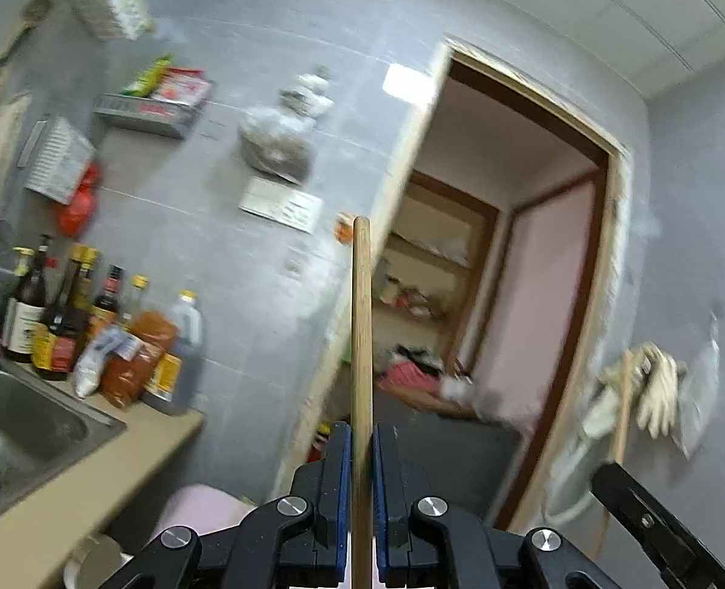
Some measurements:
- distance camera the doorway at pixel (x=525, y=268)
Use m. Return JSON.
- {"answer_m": 1.799}
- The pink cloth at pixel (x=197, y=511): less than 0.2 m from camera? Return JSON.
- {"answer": false}
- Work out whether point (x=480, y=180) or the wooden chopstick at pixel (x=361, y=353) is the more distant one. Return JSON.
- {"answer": "point (x=480, y=180)"}
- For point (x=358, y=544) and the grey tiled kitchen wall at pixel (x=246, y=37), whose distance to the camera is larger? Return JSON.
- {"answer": "grey tiled kitchen wall at pixel (x=246, y=37)"}
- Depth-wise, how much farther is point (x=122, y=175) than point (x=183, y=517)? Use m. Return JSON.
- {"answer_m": 0.414}
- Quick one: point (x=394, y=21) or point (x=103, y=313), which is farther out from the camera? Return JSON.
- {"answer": "point (x=394, y=21)"}
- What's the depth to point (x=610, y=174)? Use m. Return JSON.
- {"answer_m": 1.059}
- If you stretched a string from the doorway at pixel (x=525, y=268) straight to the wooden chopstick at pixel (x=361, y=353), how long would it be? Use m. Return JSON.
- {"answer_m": 1.871}
